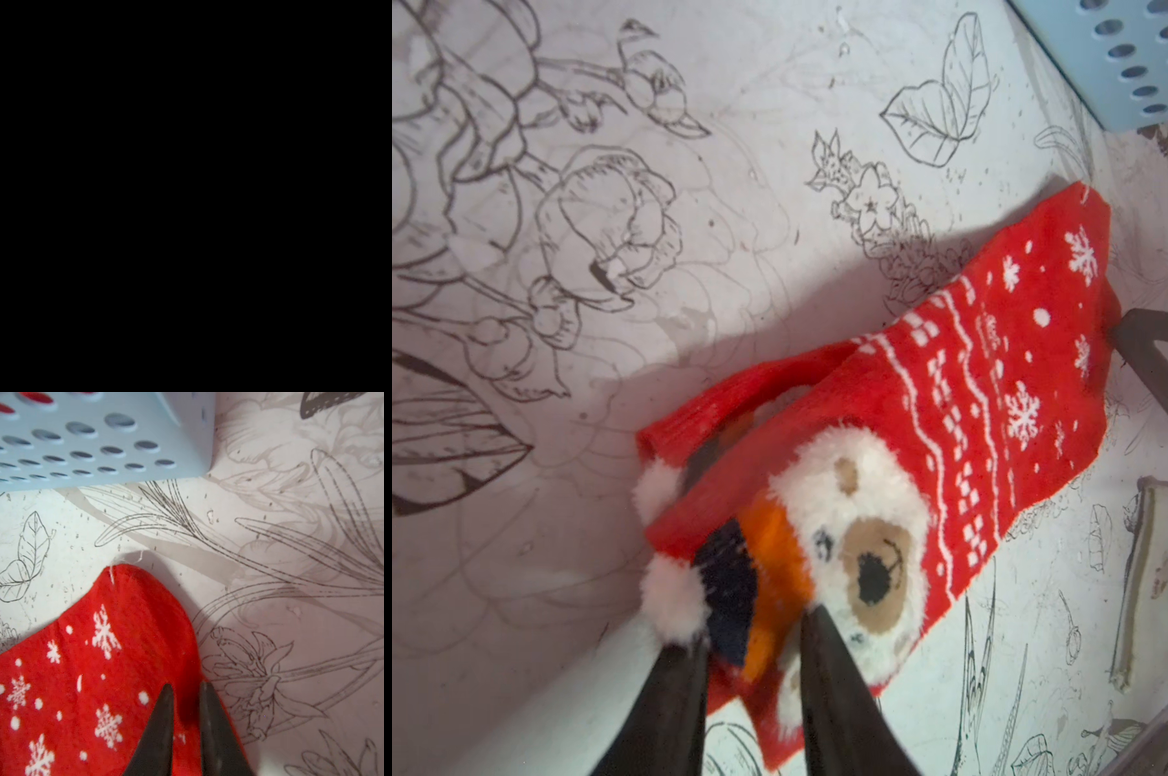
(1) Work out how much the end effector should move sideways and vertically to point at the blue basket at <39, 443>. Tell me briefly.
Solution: Just 5.5 centimeters to the left and 8.7 centimeters up.
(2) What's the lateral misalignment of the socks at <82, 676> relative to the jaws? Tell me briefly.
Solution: From here, 5.3 centimeters to the left.
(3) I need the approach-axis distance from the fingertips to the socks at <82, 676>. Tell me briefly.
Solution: About 1.9 centimeters along the axis.
